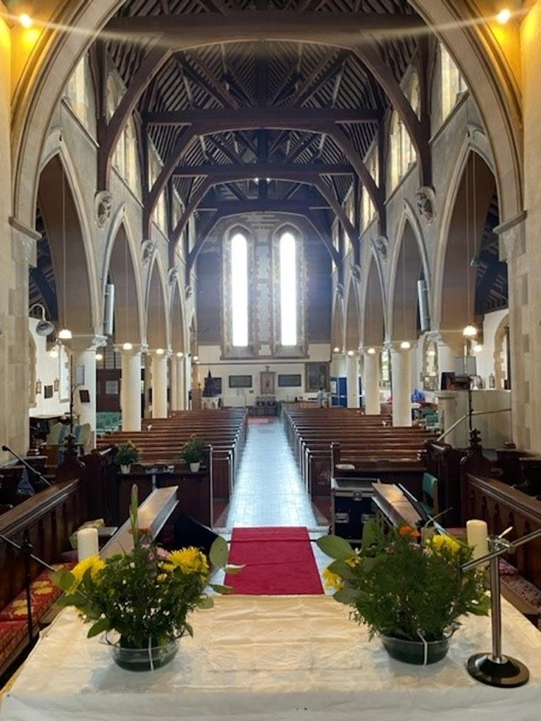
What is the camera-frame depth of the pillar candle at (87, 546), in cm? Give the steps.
Edge pixels: (87, 527), (88, 559)
Real span across the line of sight ≈ 14.0 cm
Apparent span = √((88 − 87)² + (559 − 527)²) = 32 px
Focal length ≈ 560 px
Depth = focal length × real span / apparent span = 560 × 14.0 / 32 = 245.0 cm
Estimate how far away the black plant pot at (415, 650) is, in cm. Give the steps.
Edge pixels: (382, 645), (449, 646)
Real span across the line of sight ≈ 19.9 cm
Apparent span = √((449 − 382)² + (646 − 645)²) = 67 px
Depth = focal length × real span / apparent span = 560 × 19.9 / 67 = 166.3 cm
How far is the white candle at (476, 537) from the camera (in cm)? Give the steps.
Edge pixels: (473, 519), (477, 559)
Real span across the line of sight ≈ 17.3 cm
Apparent span = √((477 − 473)² + (559 − 519)²) = 40 px
Depth = focal length × real span / apparent span = 560 × 17.3 / 40 = 242.2 cm
